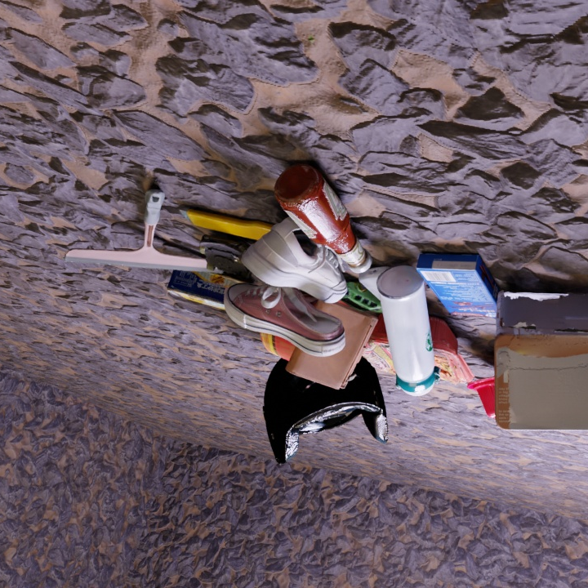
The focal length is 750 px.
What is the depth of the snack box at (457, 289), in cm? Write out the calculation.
Edges: (426, 282), (496, 283)
True size parallel to the image plane ≈ 9.8 cm
Size in the image = √((496 − 426)² + (283 − 282)²) = 70 px
Distance from the camera = focal length × true size / size in the image = 750 × 9.8 / 70 = 105.0 cm
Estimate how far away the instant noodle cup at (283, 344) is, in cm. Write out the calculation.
Edges: (260, 336), (344, 336)
True size parallel to the image plane ≈ 14.1 cm
Size in the image = 344 − 260 = 84 px
Distance from the camera = focal length × true size / size in the image = 750 × 14.1 / 84 = 125.9 cm
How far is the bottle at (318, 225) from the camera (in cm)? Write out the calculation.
Edges: (285, 169), (361, 273)
True size parallel to the image plane ≈ 16.0 cm
Size in the image = √((361 − 285)² + (273 − 169)²) = 129 px
Distance from the camera = focal length × true size / size in the image = 750 × 16.0 / 129 = 93.0 cm
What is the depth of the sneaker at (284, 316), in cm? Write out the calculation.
Edges: (225, 291), (345, 338)
True size parallel to the image plane ≈ 19.1 cm
Size in the image = √((345 − 225)² + (338 − 291)²) = 129 px
Distance from the camera = focal length × true size / size in the image = 750 × 19.1 / 129 = 111.0 cm
